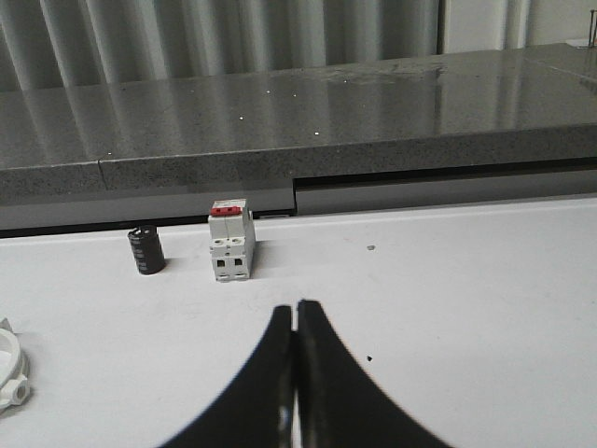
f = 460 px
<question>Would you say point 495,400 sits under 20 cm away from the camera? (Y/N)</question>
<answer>N</answer>
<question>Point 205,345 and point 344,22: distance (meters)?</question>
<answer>Looks like 0.911 m.</answer>
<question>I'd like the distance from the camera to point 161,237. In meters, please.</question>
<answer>It's roughly 0.572 m from the lens.</answer>
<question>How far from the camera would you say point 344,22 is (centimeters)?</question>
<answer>Approximately 108.3 cm.</answer>
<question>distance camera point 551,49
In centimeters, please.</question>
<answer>I'd say 100.4 cm.</answer>
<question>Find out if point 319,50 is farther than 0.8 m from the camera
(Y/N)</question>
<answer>Y</answer>
